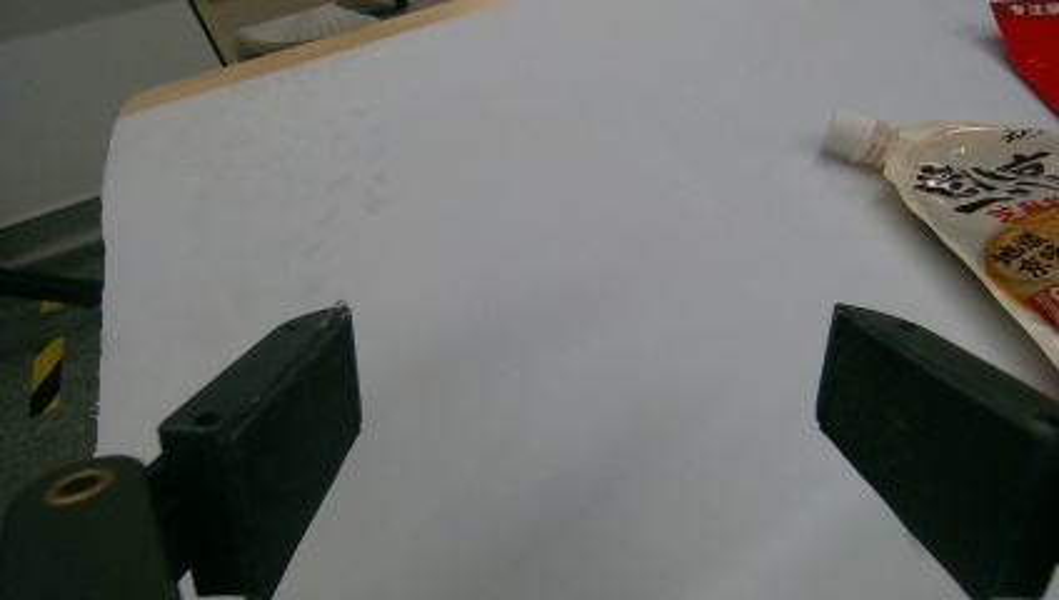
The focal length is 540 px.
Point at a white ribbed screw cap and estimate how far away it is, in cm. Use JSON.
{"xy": [850, 131], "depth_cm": 23.6}
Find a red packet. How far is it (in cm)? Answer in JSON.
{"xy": [1035, 63], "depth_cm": 27.8}
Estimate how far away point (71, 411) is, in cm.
99.4
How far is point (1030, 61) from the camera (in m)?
0.279
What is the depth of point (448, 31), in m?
0.382
